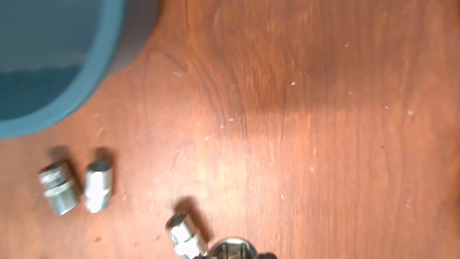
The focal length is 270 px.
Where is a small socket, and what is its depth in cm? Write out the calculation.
Pixel: (98, 184)
Edges: (97, 212), (99, 160)
Span in pixels = sqrt((99 - 97)^2 + (212 - 160)^2) = 52 px
True span: about 2.9 cm
Depth = focal length * true span / span in pixels = 270 * 2.9 / 52 = 15.1 cm
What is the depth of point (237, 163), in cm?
15.7
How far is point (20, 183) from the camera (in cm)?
17.1
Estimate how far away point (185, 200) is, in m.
0.17
